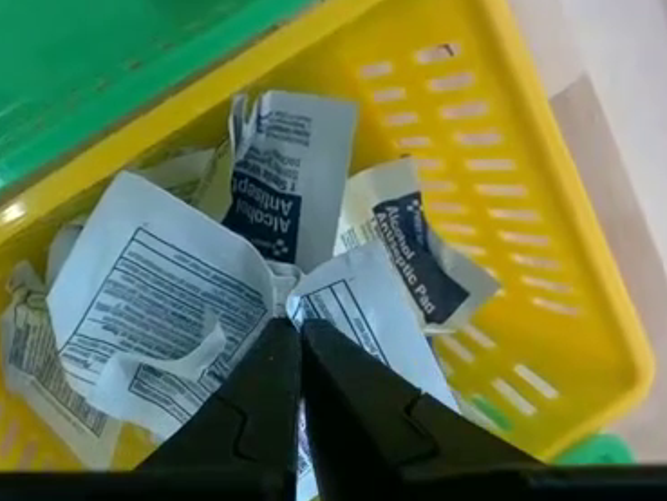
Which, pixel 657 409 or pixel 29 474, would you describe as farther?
pixel 657 409

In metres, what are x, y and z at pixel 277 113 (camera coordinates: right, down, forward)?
(-0.012, -0.028, 0.122)

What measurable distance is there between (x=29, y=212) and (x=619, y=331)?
0.13 meters

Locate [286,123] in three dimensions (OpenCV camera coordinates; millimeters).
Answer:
(-10, -26, 123)

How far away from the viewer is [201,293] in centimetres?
12.3

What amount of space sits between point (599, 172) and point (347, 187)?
0.10 m

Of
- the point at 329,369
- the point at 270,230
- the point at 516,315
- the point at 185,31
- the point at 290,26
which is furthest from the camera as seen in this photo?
the point at 516,315

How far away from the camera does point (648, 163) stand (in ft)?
0.69

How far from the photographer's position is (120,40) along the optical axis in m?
0.15

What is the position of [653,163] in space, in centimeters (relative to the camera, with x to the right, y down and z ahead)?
(10.5, -2.9, 21.1)

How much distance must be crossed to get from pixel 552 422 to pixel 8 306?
0.14 m

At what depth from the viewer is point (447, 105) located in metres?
0.14

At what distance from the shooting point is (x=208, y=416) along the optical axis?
67 mm

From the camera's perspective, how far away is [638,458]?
24.1 cm

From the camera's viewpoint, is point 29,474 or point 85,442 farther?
point 85,442

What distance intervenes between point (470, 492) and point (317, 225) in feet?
0.30

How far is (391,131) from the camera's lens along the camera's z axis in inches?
6.48

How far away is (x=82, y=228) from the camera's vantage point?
11.6 cm

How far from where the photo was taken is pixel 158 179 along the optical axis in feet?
0.45

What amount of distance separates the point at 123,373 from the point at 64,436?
0.127 feet

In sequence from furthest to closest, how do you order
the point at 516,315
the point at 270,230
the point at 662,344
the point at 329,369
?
the point at 662,344
the point at 516,315
the point at 270,230
the point at 329,369

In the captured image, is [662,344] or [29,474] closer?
[29,474]

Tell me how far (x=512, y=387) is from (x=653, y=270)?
0.290ft
